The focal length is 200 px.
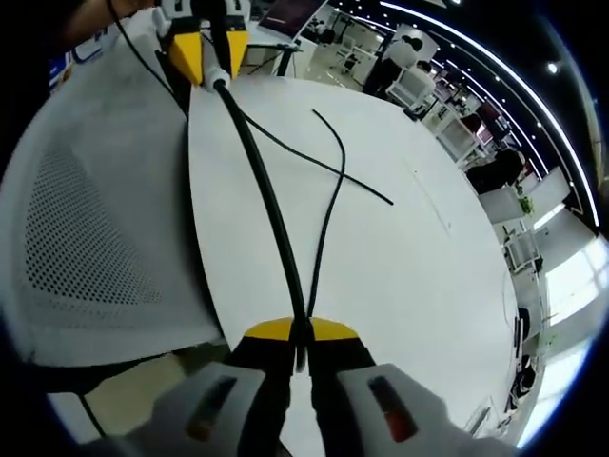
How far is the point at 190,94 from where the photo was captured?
38.2 cm

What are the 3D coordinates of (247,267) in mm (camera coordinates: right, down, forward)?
(-72, 46, 246)

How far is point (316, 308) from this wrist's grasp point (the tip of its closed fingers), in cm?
13.2

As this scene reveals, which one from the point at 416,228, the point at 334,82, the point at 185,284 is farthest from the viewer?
the point at 334,82

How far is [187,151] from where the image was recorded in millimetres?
317

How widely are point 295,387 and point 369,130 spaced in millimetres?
659

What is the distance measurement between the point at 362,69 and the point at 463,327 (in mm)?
4546

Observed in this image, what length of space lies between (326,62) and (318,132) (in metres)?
4.88

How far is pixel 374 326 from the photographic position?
263mm

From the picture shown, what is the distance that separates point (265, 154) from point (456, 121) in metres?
2.40

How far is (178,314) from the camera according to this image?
0.15m

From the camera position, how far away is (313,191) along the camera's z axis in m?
0.34

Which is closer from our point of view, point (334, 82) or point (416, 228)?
point (416, 228)

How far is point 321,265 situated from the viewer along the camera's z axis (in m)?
0.28

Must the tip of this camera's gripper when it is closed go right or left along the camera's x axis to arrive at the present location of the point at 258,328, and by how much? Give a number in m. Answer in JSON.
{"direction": "left", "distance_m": 0.026}

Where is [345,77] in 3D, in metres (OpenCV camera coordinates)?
(0.894, -3.272, 3.307)

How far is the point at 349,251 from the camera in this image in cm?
30.9

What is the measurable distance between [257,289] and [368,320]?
167mm

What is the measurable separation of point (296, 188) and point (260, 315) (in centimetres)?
20.9

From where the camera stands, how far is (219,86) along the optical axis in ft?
0.33

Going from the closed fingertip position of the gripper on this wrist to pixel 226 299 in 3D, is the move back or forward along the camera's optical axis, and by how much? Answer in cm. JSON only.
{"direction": "forward", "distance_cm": 9.3}

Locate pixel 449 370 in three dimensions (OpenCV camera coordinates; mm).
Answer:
(308, 296, 258)

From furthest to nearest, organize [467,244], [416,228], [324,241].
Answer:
[467,244] → [416,228] → [324,241]

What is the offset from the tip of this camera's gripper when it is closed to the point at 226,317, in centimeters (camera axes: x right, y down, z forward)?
(-9.5, 4.0, 8.2)

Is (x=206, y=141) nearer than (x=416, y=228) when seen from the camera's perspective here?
Yes

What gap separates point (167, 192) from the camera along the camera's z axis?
0.781 feet

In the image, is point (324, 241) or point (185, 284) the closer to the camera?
point (185, 284)
